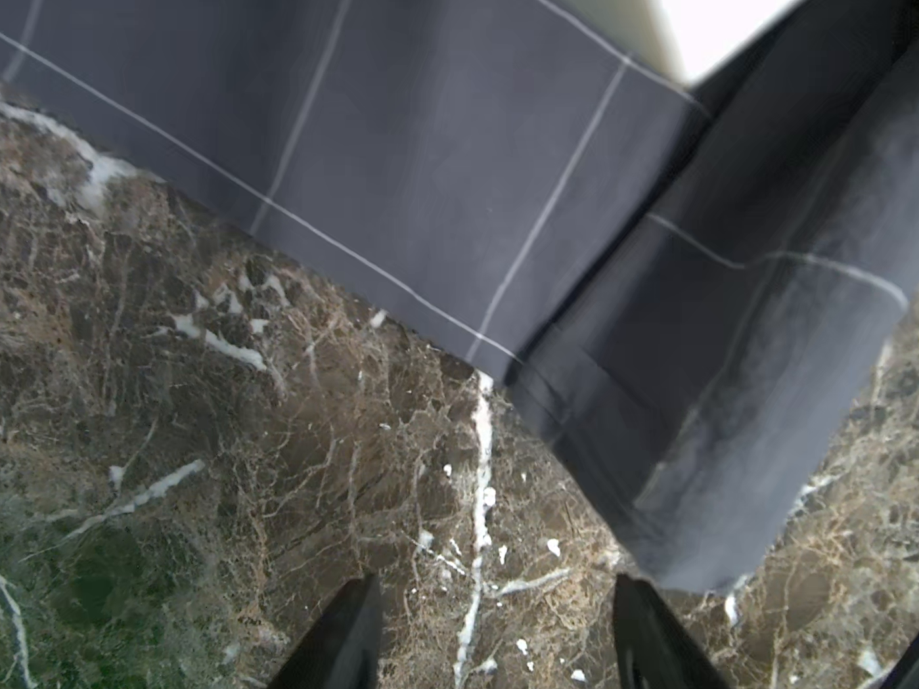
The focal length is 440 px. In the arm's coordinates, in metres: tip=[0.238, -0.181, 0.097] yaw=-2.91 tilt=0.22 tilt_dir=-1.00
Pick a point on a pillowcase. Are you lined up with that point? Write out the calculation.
Pillowcase: at (429, 171)
Spot straight below the gripper: (521, 427)
Offset right in the image ≈ -0.030 m
Offset up in the image ≈ 0.089 m
Image right, in the arm's axes = (cos(yaw), sin(yaw)) = (cos(-2.91), sin(-2.91)) = (-0.973, -0.230)
Image up, in the arm's axes = (-sin(yaw), cos(yaw)) = (0.230, -0.973)
Move = offset right * image right + offset up * image up = -0.030 * (-0.973, -0.230) + 0.089 * (0.230, -0.973) = (0.050, -0.080) m
New position = tip + move = (0.238, -0.181) + (0.050, -0.080) = (0.288, -0.261) m
Distance to move = sqrt(0.050^2 + (-0.080)^2) = 0.094 m
Lined up (within 0.02 m)? 0.094 >= 0.02, so no
